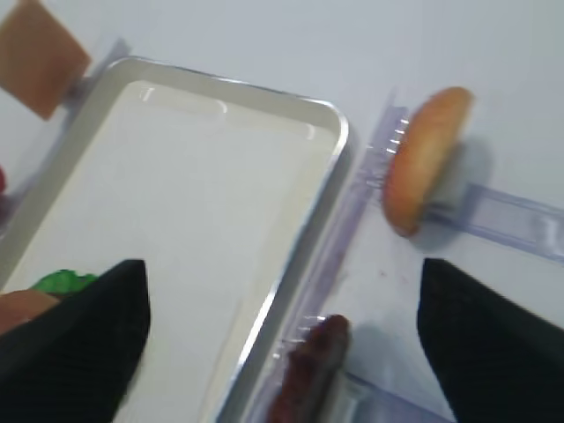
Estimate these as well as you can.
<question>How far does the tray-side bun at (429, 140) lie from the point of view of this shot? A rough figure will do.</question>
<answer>23 centimetres.</answer>
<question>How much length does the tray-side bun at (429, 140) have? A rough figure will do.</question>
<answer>9 centimetres.</answer>
